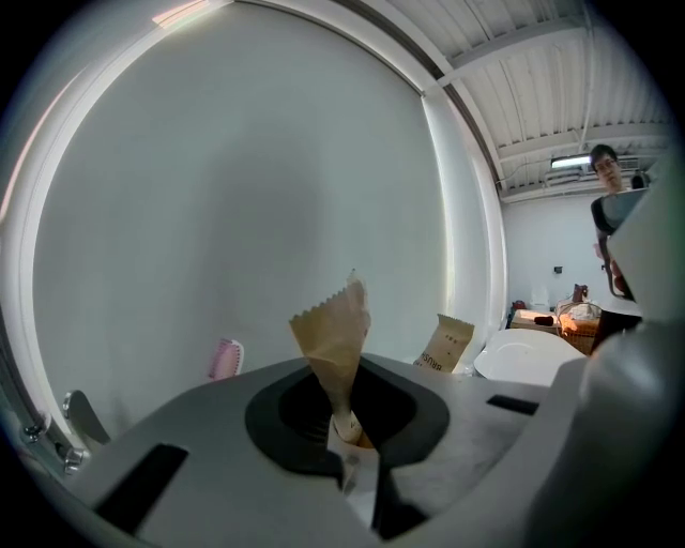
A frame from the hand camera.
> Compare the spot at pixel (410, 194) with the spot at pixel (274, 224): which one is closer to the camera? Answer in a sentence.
Of the spot at pixel (410, 194) and the spot at pixel (274, 224), the one in front from the camera's view is the spot at pixel (274, 224).
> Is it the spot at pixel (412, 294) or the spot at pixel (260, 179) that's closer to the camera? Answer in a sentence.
Of the spot at pixel (412, 294) and the spot at pixel (260, 179), the camera is closer to the spot at pixel (260, 179).
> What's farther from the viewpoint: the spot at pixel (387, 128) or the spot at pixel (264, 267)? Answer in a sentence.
Between the spot at pixel (387, 128) and the spot at pixel (264, 267), the object deeper in the scene is the spot at pixel (387, 128).
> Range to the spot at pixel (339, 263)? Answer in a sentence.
The z-distance from the camera to the spot at pixel (339, 263) is 399 millimeters.
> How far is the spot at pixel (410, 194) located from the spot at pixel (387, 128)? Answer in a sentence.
Between the spot at pixel (410, 194) and the spot at pixel (387, 128), the distance is 332 millimeters.
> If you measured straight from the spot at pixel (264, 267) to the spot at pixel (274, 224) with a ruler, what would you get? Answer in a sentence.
In the real scene, the spot at pixel (264, 267) and the spot at pixel (274, 224) are separated by 89 millimeters, point to point.
